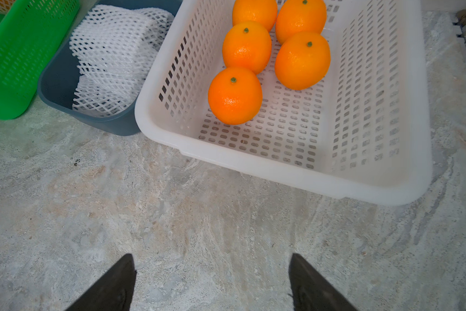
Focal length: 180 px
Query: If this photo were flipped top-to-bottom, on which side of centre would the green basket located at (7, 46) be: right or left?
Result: left
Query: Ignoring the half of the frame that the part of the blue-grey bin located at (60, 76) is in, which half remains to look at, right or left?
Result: right
